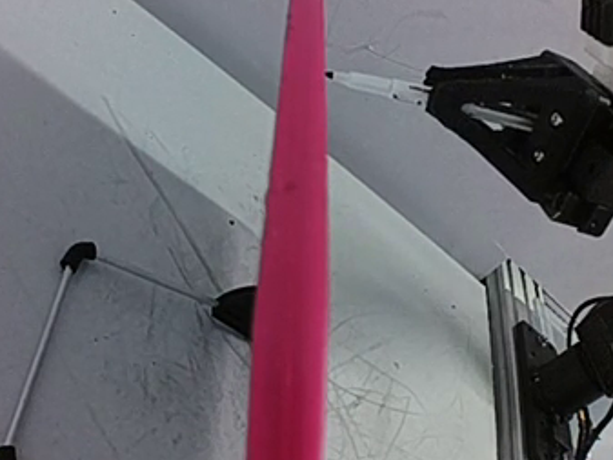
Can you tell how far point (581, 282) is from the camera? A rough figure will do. ~75 centimetres
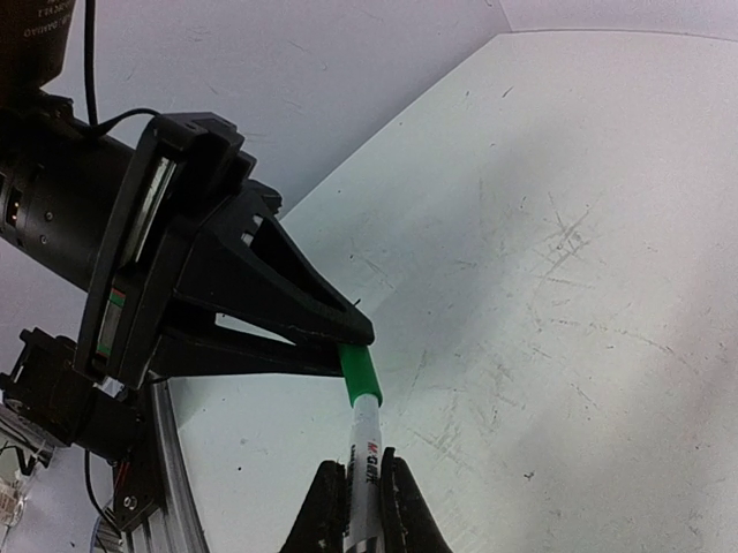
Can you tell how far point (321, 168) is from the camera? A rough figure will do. ~53 centimetres
